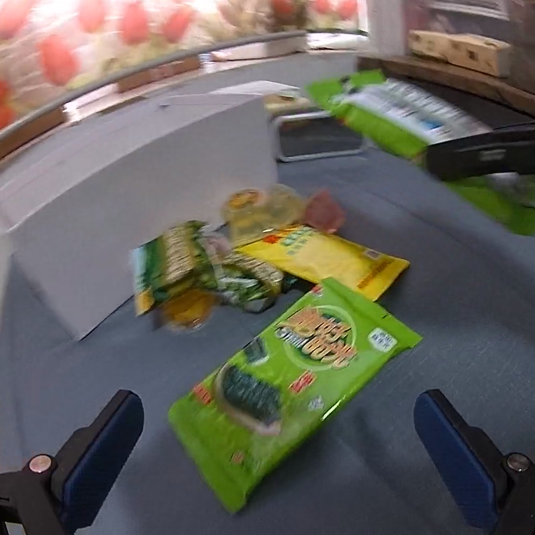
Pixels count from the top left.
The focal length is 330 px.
Query: Imagine wiping the image blank with a sideways stroke beginning at the right border. Does the white box at pixel column 146, row 167 vanish ahead of the centre point?
Result: no
Query: Suppose the white box at pixel column 146, row 167 and a cup placed at the exact middle of the image trade positions. Which way does the white box at pixel column 146, row 167 travel, left or right?
Result: right
